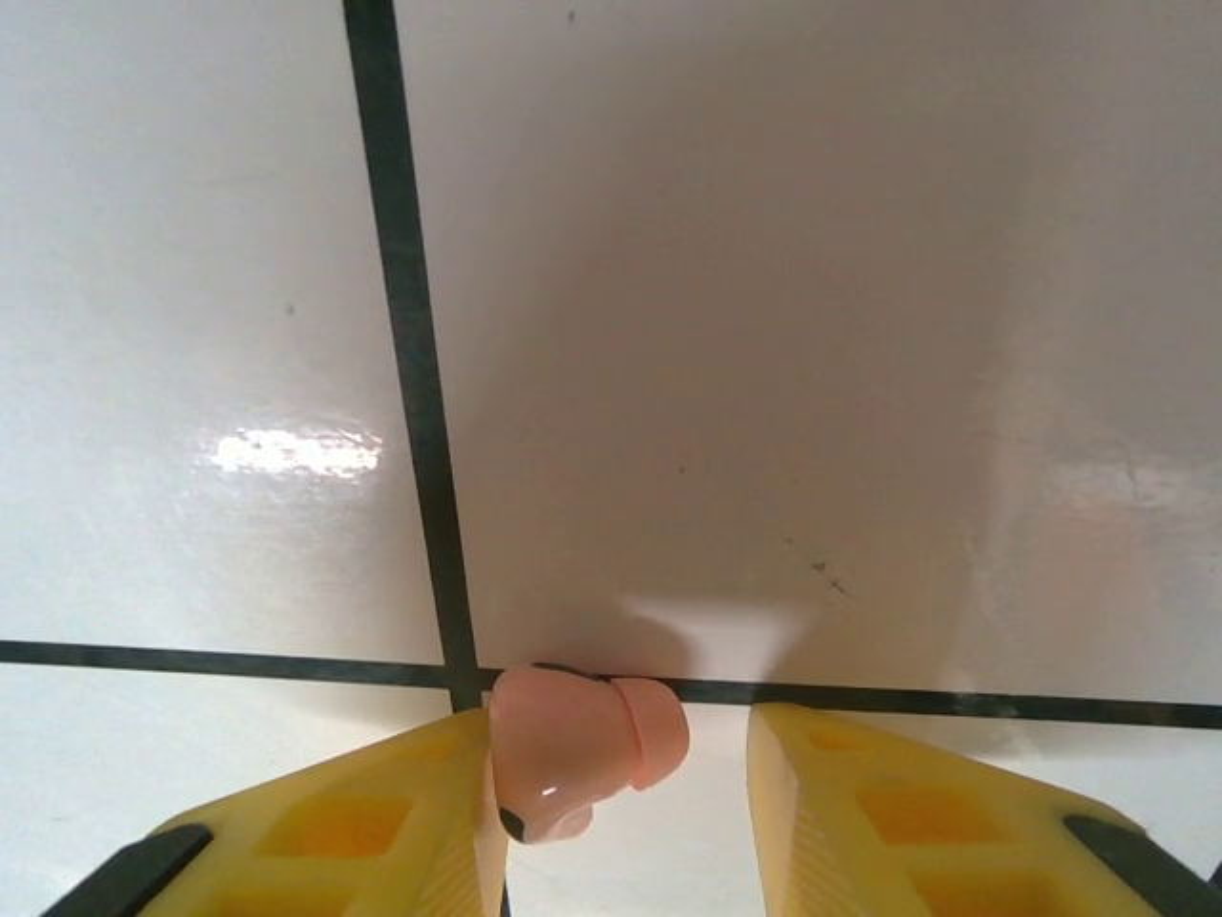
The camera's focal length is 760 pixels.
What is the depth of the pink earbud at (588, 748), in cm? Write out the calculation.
Actual size ≈ 2.2 cm
Edge pixels: (493, 756), (687, 740)
Apparent size = √((687 − 493)² + (756 − 740)²) = 195 px
Depth = focal length × actual size ÷ apparent size = 760 × 2.2 ÷ 195 = 8.6 cm
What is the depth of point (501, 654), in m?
0.087
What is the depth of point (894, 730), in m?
0.089
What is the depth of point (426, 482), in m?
0.076
